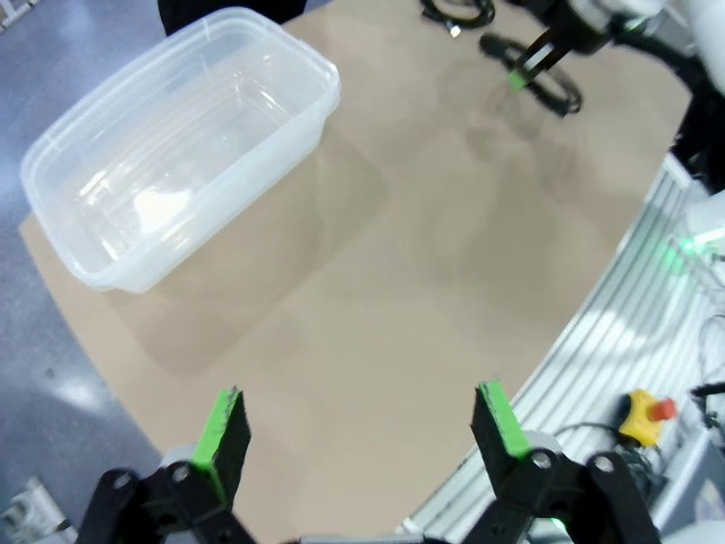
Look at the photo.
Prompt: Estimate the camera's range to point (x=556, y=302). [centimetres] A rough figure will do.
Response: 48 centimetres

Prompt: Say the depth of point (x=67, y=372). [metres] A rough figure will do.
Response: 1.17 metres

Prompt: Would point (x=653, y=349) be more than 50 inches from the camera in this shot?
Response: no

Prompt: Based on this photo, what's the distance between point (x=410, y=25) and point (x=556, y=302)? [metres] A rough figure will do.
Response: 0.49 metres

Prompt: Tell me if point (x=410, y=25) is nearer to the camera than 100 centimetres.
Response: yes

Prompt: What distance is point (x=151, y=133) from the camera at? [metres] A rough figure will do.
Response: 0.45 metres

